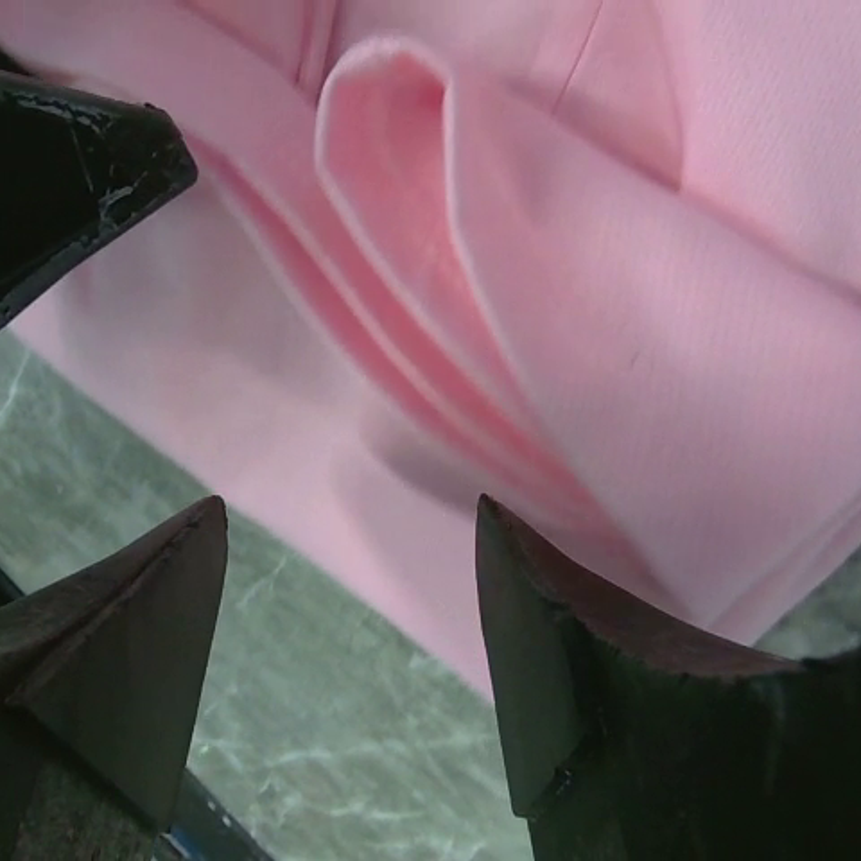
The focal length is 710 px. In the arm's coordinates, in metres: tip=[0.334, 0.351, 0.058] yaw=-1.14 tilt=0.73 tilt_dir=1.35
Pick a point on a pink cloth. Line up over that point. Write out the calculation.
Pink cloth: at (583, 260)
Going straight down, the gripper lands at: (416, 463)
Offset right in the picture ~ 0.036 m
Offset up in the picture ~ 0.054 m
Picture right, in the arm's axes = (cos(yaw), sin(yaw)) = (cos(-1.14), sin(-1.14)) = (0.418, -0.909)
Picture up, in the arm's axes = (-sin(yaw), cos(yaw)) = (0.909, 0.418)
Move = offset right * picture right + offset up * picture up = 0.036 * (0.418, -0.909) + 0.054 * (0.909, 0.418) = (0.064, -0.010) m
New position = tip + move = (0.334, 0.351) + (0.064, -0.010) = (0.398, 0.341) m
Length of the move = sqrt(0.064**2 + (-0.010)**2) = 0.065 m
Already lined up (within 0.02 m)? 0.065 >= 0.02, so no
